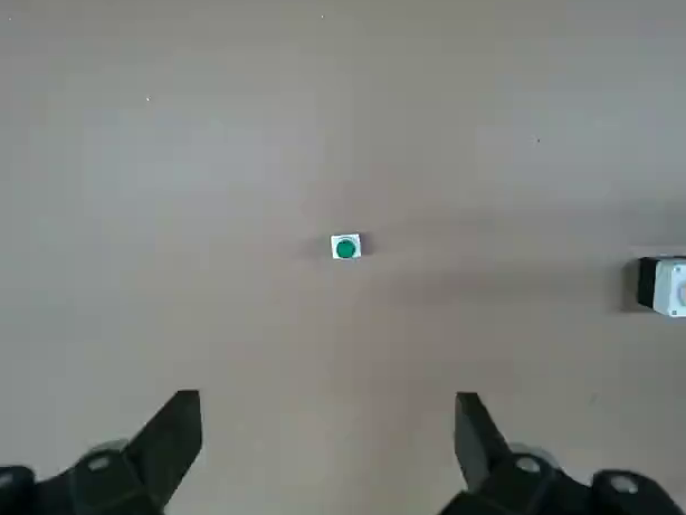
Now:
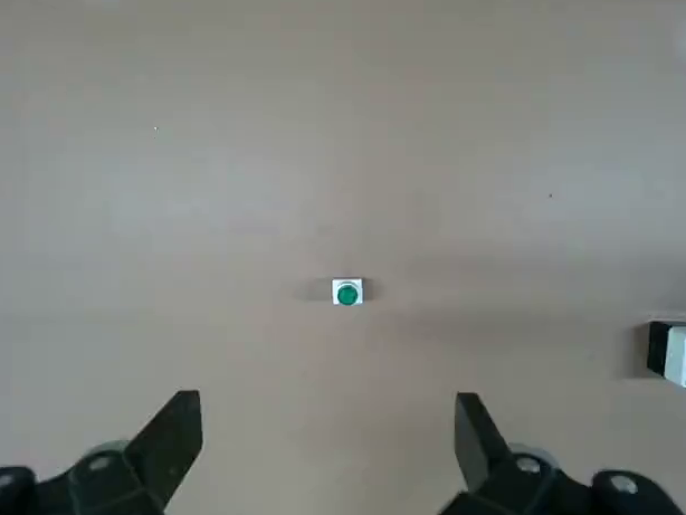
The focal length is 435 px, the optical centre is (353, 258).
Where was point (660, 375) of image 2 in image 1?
[649, 308]
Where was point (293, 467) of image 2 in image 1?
[306, 415]
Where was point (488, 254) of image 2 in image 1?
[480, 202]
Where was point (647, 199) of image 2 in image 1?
[634, 138]
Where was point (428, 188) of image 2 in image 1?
[418, 141]
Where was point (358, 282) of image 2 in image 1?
[355, 236]
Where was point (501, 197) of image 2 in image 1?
[489, 145]
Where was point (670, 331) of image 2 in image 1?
[658, 265]
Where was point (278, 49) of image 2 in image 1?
[261, 11]
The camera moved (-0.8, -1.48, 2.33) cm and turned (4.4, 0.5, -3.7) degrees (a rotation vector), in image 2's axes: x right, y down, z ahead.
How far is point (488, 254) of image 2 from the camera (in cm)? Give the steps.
In image 1: (480, 202)
Lens distortion: small
With the camera's turn undone = (480, 202) rotated by (-4.4, -0.5, 3.7) degrees = (477, 244)
Shift in x = 477 − 488 = -11 px
Pixels from centre = 477 − 353 = 124 px
Depth = (focal length × move right − pixels from centre × move ahead) ÷ shift = (435 × (-0.8) − 124 × 2.33) ÷ (-11) = (-348 − 288.92) ÷ (-11) = -636.92 ÷ (-11) = 57.9 cm
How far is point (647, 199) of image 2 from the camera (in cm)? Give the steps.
In image 1: (634, 138)
Lens distortion: small
With the camera's turn undone = (634, 138) rotated by (-4.4, -0.5, 3.7) degrees = (630, 192)
Shift in x = 630 − 647 = -17 px
Pixels from centre = 630 − 353 = 277 px
Depth = (focal length × move right − pixels from centre × move ahead) ÷ shift = (435 × (-0.8) − 277 × 2.33) ÷ (-17) = (-348 − 645.41) ÷ (-17) = -993.41 ÷ (-17) = 58.4 cm
